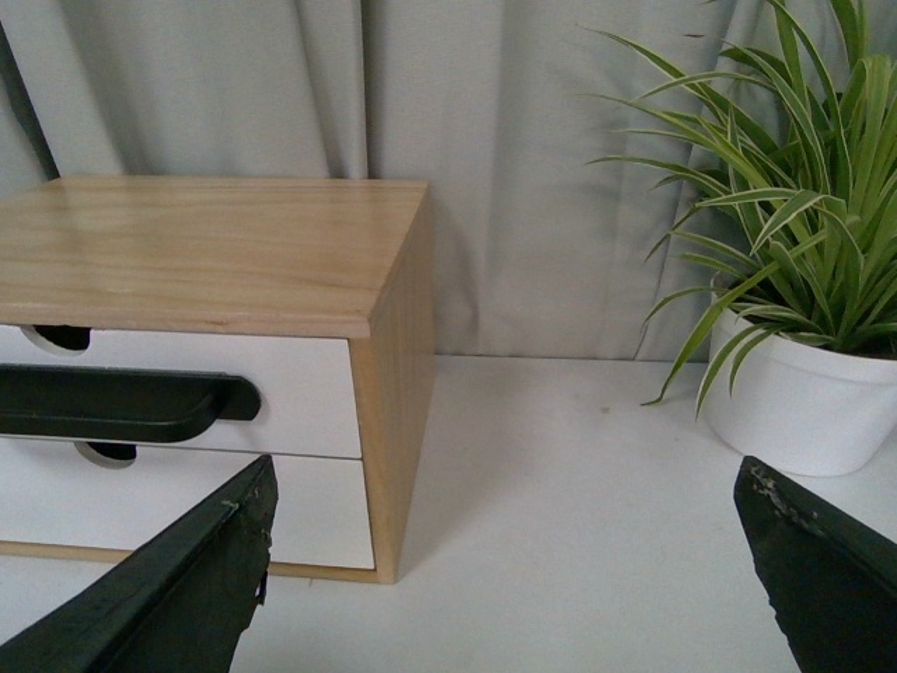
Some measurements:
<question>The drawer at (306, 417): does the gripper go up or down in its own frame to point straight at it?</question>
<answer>Down</answer>
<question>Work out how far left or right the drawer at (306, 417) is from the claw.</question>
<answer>Left by 8.7 centimeters</answer>
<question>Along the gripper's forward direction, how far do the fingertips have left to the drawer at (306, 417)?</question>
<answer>16.8 centimeters</answer>
